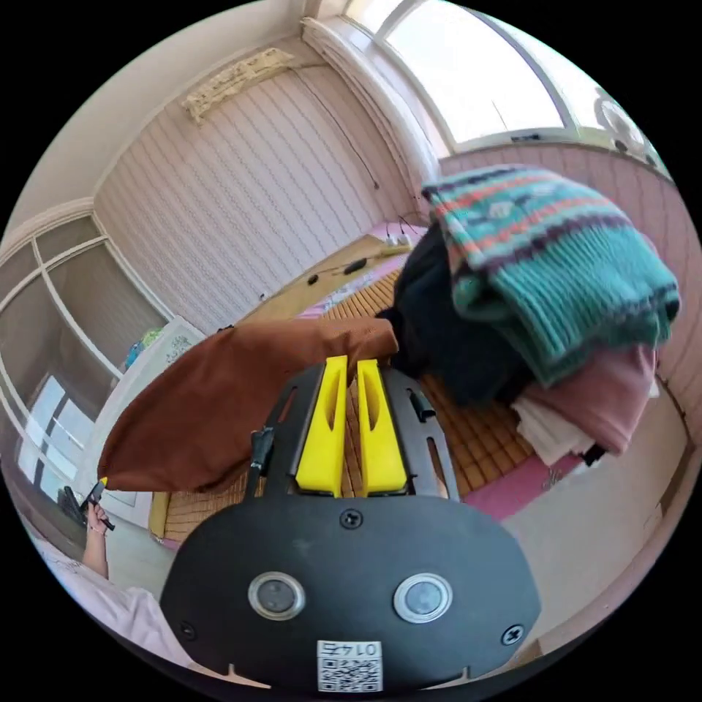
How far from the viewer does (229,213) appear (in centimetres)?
135.7

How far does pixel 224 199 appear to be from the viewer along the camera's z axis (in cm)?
126.3

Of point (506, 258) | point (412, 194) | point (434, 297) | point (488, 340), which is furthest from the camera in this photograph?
point (412, 194)

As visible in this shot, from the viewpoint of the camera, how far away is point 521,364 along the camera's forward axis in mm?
212

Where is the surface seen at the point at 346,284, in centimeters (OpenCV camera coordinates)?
(-3.8, -39.9, 106.4)

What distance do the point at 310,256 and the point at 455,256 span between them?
189.3 centimetres

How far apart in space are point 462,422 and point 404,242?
0.975 m

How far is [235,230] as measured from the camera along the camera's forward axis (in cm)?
147.5

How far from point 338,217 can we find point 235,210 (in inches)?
37.33

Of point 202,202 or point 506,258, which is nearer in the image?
point 506,258

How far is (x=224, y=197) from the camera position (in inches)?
49.09

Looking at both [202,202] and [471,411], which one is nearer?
[471,411]

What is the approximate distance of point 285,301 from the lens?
1474 millimetres

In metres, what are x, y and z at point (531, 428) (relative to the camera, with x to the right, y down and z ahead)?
(0.266, 0.104, 0.225)

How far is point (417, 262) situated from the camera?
414 mm

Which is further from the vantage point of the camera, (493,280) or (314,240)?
(314,240)

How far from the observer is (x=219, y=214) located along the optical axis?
133.2 cm

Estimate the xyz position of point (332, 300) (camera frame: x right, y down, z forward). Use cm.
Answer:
(-11.0, -29.5, 101.8)

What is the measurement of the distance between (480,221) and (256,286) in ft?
6.885

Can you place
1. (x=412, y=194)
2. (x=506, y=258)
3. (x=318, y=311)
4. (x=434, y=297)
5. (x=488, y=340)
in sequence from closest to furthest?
(x=506, y=258) < (x=488, y=340) < (x=434, y=297) < (x=318, y=311) < (x=412, y=194)

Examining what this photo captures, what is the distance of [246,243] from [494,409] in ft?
6.981

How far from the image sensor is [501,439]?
27.6 centimetres

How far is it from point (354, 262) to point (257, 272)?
3.603 feet
